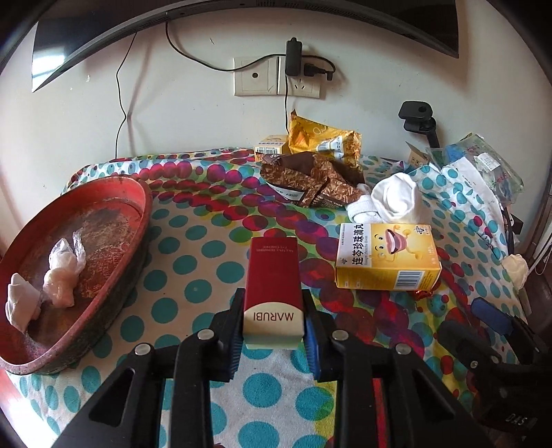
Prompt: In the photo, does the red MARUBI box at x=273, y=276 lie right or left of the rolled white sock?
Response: left

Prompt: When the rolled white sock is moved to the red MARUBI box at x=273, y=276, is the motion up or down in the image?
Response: down

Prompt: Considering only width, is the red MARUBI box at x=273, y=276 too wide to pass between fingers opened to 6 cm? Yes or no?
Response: No.

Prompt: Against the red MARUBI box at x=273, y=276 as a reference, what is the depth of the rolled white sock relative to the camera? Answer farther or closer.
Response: farther

